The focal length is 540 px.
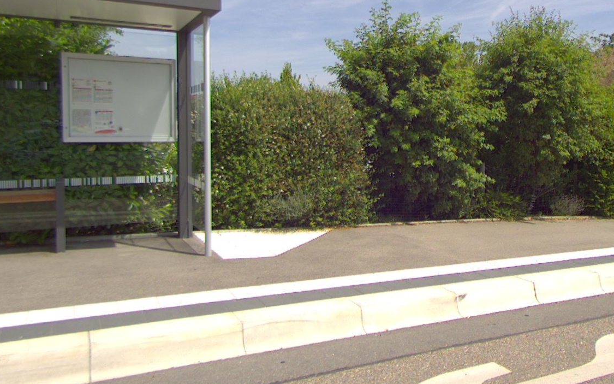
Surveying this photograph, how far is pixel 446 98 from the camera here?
27.1 ft

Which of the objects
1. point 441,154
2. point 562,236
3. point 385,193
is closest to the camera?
point 562,236

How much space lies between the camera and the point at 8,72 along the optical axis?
249 inches

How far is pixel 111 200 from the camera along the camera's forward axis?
22.4ft

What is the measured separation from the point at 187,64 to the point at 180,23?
0.47m

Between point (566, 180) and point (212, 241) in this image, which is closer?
point (212, 241)

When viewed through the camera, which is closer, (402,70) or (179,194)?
(179,194)

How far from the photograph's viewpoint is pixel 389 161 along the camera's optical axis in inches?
341

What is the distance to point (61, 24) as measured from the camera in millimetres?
7666

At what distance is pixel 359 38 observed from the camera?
30.9ft

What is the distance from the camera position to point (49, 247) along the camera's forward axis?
6140 millimetres

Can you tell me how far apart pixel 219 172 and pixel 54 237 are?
2.22 m

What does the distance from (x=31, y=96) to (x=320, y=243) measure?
143 inches

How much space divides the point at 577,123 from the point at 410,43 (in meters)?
3.54

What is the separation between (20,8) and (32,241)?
8.13ft

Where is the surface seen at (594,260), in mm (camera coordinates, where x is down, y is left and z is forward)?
(786, -3395, 6054)

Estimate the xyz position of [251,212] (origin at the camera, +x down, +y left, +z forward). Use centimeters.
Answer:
(27, 76, 780)

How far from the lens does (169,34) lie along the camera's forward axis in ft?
22.1

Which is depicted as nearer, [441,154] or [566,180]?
[441,154]

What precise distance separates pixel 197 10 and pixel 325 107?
2.80m

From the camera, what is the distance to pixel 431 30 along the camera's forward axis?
8440 millimetres

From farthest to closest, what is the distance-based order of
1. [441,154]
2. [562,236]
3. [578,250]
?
1. [441,154]
2. [562,236]
3. [578,250]

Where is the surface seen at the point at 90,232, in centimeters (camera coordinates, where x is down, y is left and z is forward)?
(49, 277, 743)
